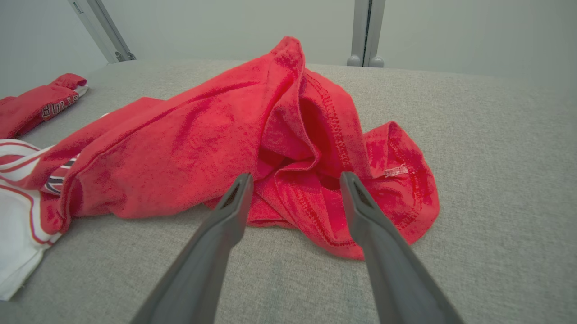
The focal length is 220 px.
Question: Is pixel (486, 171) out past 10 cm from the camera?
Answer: yes

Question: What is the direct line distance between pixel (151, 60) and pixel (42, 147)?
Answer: 28.5 cm

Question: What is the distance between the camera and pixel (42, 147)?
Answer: 29.6 cm

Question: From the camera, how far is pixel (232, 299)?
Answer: 14.8 cm

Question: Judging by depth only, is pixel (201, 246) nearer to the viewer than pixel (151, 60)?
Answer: yes

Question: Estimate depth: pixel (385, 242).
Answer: 7.1 cm

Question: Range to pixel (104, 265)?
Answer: 17.7 cm

